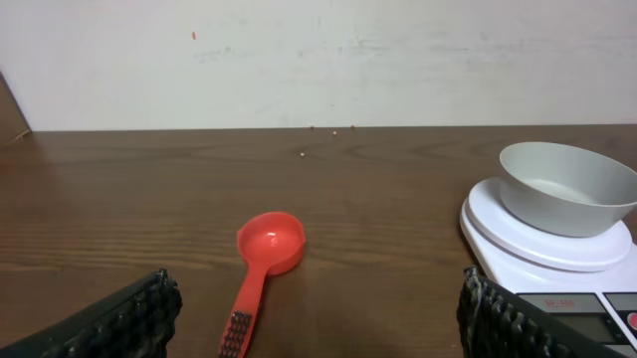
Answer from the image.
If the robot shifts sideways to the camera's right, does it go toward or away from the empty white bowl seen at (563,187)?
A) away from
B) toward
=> B
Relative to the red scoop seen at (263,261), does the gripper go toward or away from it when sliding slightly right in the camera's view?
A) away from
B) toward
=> A
